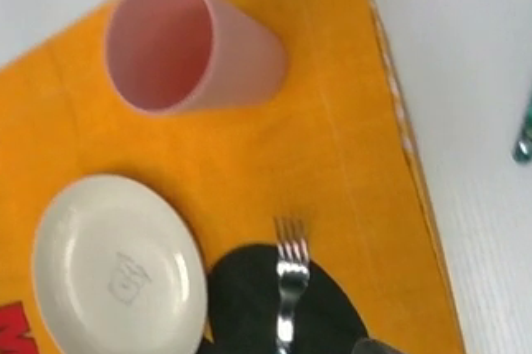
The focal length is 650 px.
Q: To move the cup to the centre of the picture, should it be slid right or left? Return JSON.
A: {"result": "right"}
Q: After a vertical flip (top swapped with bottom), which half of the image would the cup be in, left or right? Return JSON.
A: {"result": "left"}
